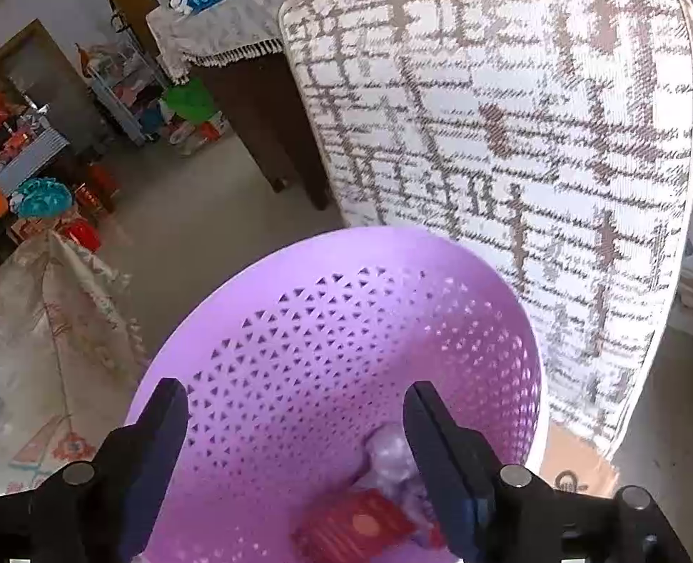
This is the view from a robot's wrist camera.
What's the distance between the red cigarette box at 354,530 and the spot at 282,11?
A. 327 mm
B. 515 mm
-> B
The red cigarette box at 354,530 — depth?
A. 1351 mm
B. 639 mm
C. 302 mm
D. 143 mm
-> C
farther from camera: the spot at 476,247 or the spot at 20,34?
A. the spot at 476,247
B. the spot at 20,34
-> B
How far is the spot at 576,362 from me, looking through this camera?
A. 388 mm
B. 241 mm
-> A
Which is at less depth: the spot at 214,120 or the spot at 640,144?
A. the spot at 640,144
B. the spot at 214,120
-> A
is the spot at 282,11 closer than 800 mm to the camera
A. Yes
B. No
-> A
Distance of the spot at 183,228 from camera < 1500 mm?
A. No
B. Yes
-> A
